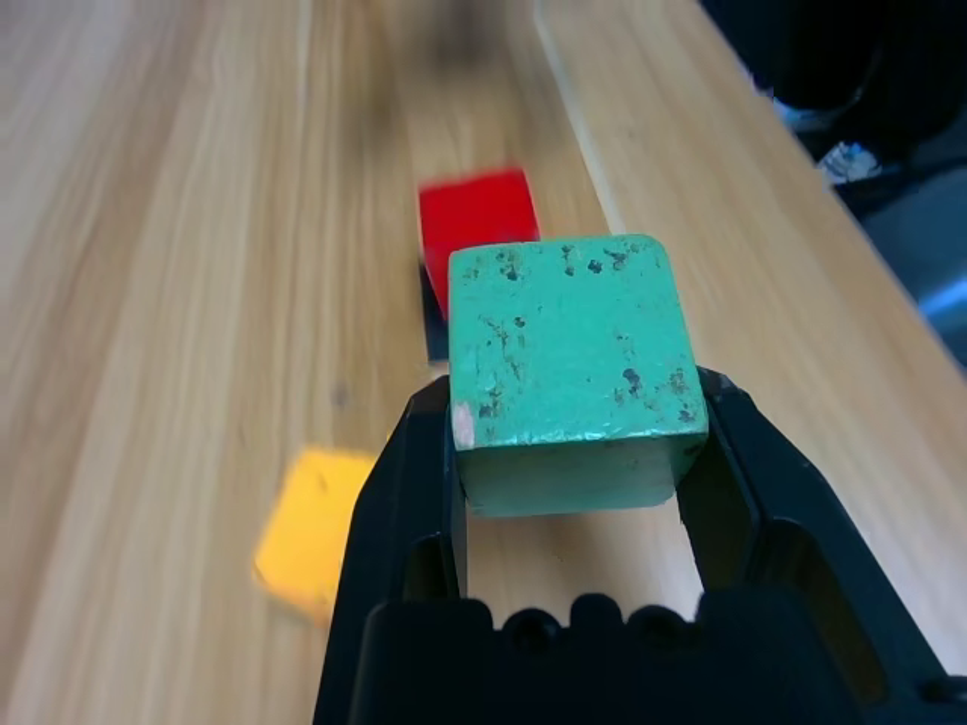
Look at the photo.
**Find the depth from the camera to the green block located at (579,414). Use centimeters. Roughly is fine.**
about 9 centimeters

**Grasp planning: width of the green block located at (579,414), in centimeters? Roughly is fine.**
about 4 centimeters

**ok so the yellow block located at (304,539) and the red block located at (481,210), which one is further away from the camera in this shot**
the red block

